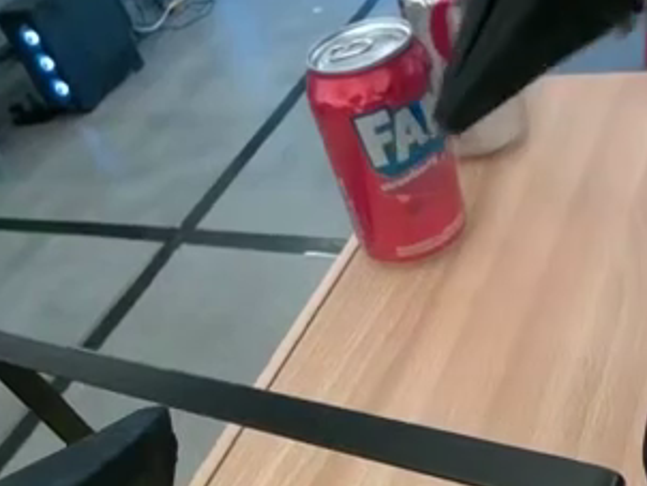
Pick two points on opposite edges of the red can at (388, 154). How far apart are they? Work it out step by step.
True size: about 13.4 cm
Opposite edges: (353, 27), (417, 258)
Apparent size = sqrt((417 - 353)^2 + (258 - 27)^2) = 240 px
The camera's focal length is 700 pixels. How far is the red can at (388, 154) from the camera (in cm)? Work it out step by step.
Distance from the camera = focal length * true size / apparent size = 700 * 13.4 / 240 = 39.1 cm
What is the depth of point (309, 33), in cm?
323.0
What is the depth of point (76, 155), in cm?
302.3
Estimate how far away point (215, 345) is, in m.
1.83
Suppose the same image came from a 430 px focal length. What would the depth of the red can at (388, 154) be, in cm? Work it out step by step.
Distance from the camera = focal length * true size / apparent size = 430 * 13.4 / 240 = 24.0 cm
